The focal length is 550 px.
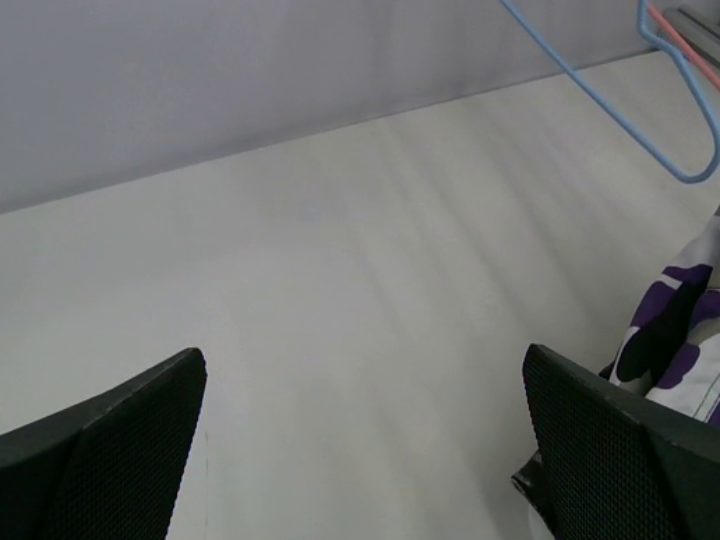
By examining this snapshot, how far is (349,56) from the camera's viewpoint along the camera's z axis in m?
0.690

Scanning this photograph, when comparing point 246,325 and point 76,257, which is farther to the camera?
point 76,257

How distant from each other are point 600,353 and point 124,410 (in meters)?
0.492

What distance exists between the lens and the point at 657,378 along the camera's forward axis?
0.325 meters

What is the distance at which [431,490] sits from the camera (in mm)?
444

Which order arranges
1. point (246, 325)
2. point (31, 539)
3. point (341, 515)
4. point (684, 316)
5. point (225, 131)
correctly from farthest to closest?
1. point (225, 131)
2. point (246, 325)
3. point (341, 515)
4. point (684, 316)
5. point (31, 539)

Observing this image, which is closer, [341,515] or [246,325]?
[341,515]

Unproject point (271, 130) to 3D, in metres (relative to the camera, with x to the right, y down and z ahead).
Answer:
(-0.118, -0.185, 0.734)

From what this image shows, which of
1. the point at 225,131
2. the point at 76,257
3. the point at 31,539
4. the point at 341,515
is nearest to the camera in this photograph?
the point at 31,539

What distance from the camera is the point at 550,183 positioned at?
0.650 m

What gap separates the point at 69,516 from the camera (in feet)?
0.267

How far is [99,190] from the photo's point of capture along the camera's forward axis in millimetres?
704

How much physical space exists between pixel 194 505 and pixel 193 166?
0.432 m

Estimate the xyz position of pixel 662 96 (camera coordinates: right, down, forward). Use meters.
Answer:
(0.409, -0.234, 0.735)

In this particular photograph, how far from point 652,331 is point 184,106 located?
1.882 ft

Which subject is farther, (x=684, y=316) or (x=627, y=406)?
(x=684, y=316)

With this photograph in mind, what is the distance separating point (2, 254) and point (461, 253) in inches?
21.15

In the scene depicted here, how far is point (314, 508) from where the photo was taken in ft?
1.451

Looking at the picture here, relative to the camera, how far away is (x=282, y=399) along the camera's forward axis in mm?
505

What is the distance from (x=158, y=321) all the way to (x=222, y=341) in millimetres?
77

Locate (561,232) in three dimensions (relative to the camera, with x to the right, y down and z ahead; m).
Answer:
(0.224, -0.042, 0.603)

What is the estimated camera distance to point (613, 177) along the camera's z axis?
64.9cm

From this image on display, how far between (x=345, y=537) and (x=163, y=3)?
1.813 feet
